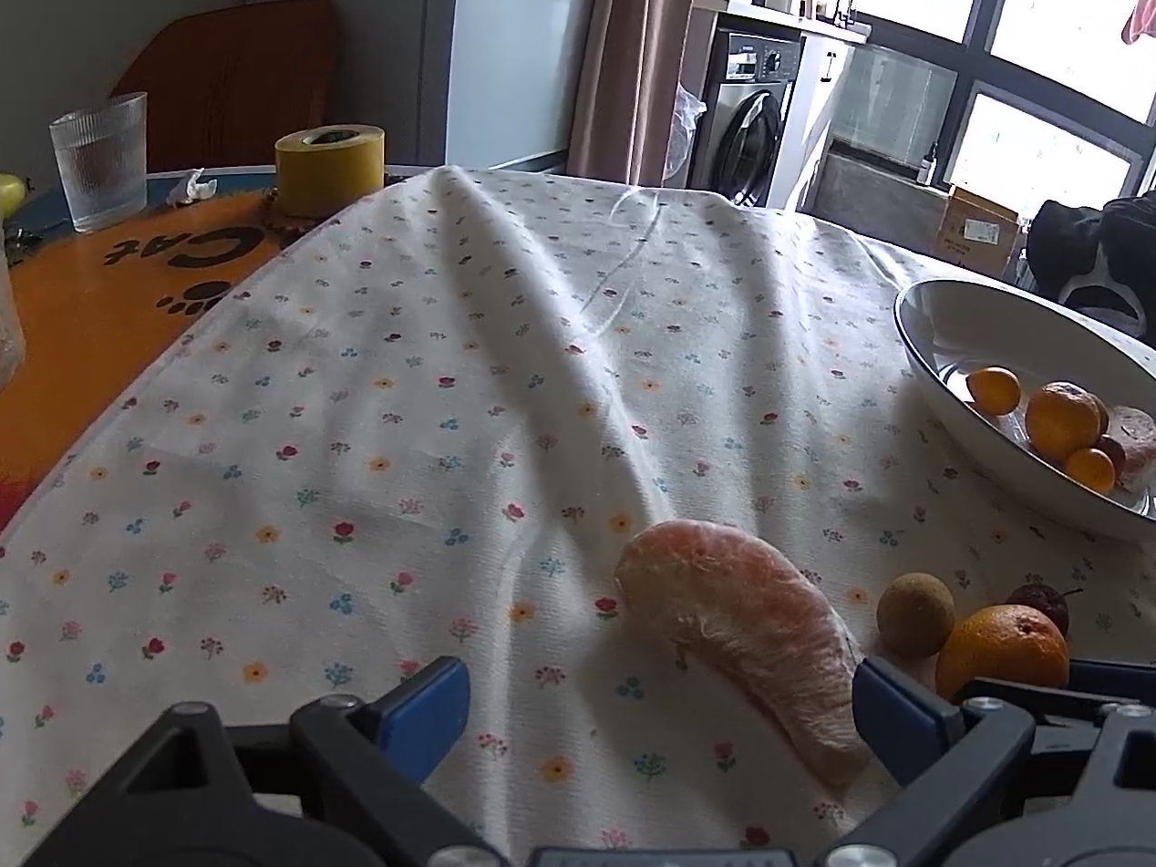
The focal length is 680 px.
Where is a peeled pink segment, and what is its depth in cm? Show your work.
Pixel: (707, 585)
Endpoints: (727, 675), (809, 583)
Size in the image = √((809 - 727)² + (675 - 583)²) = 123 px
True size ≈ 3.5 cm
Distance from the camera = focal length × true size / size in the image = 680 × 3.5 / 123 = 19.3 cm
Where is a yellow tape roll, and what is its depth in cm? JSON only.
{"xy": [328, 170], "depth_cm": 36.9}
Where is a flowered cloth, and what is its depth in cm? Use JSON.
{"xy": [408, 449], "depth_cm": 22.8}
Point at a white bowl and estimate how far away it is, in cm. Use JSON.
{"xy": [955, 325], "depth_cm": 34.4}
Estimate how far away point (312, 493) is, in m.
0.206
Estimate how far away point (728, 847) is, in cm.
15.0
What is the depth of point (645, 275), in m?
0.366
